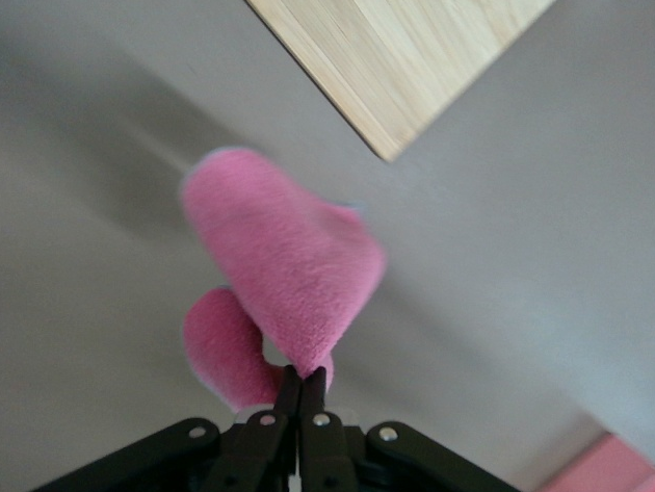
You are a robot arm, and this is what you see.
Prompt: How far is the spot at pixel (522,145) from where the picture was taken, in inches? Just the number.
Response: 17.8

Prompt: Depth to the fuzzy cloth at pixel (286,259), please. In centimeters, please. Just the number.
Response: 15.7

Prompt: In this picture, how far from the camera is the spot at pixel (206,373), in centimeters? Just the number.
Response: 16.9

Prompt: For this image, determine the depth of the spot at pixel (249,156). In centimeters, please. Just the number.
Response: 18.2

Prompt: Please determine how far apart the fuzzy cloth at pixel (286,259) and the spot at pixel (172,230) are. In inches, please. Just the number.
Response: 10.6

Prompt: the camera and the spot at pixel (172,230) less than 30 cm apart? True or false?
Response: False

